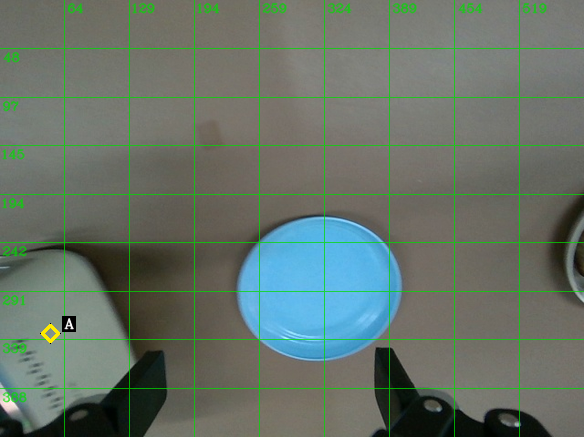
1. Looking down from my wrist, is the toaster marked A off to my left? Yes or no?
Yes.
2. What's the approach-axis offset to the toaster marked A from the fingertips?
Roughly 159 mm.
